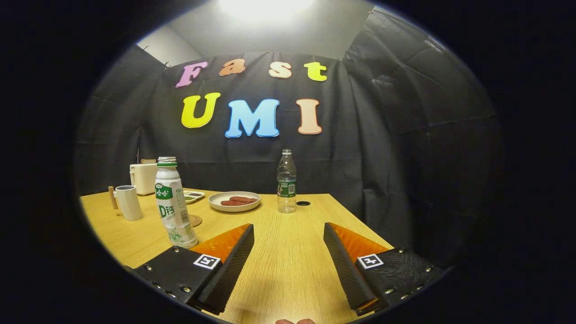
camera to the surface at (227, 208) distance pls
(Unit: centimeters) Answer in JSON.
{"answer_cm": 42.4}
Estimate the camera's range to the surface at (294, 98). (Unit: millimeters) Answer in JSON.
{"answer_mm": 905}
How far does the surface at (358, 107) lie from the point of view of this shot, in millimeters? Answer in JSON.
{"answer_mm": 845}
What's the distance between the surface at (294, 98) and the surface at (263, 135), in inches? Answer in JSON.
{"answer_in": 14.5}
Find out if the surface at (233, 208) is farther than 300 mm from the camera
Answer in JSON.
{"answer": true}
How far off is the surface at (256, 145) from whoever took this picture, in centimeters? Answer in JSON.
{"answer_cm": 86.8}
